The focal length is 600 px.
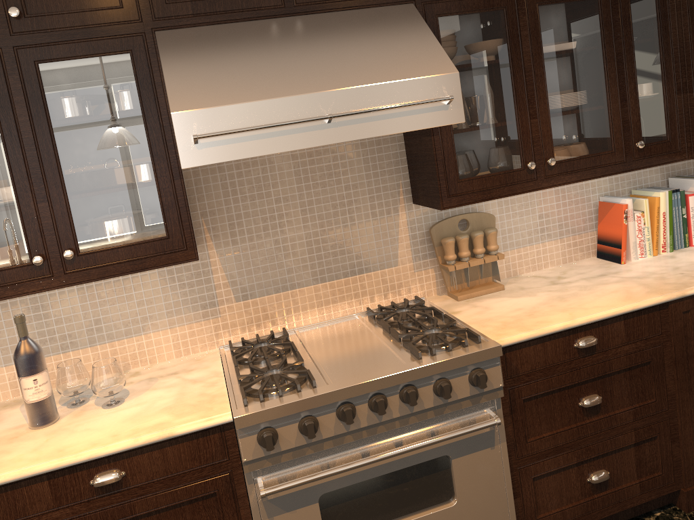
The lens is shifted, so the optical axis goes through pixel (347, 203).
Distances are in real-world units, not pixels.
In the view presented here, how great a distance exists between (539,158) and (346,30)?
3.11ft

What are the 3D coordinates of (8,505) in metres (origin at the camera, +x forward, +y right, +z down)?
(1.71, -0.97, 0.87)

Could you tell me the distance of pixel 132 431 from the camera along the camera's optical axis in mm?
1826

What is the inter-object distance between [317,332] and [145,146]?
100cm

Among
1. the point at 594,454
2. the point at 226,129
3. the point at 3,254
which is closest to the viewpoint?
the point at 226,129

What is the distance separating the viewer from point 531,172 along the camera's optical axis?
2416 mm

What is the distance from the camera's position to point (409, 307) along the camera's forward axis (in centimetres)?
254

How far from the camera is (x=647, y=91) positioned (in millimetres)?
2541

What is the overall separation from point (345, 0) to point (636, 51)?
127 cm

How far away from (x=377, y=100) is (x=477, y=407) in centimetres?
111

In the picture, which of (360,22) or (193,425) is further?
(360,22)

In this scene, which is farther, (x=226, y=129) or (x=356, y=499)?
(x=356, y=499)

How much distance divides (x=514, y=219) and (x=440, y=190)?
0.60 metres

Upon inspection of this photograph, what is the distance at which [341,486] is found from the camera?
1969 millimetres

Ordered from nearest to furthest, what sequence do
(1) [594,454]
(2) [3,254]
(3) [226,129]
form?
(3) [226,129] → (2) [3,254] → (1) [594,454]

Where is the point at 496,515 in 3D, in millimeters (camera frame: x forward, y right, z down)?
(2140, 535, 1117)

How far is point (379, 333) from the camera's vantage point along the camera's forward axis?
2319 mm

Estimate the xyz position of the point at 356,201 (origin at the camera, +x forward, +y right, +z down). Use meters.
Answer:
(2.54, 0.04, -0.01)

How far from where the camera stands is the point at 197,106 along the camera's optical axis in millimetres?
1769

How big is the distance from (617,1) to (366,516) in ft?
7.22

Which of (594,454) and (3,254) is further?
(594,454)

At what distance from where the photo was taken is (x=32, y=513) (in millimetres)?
1734

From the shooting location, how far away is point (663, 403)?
7.62 feet
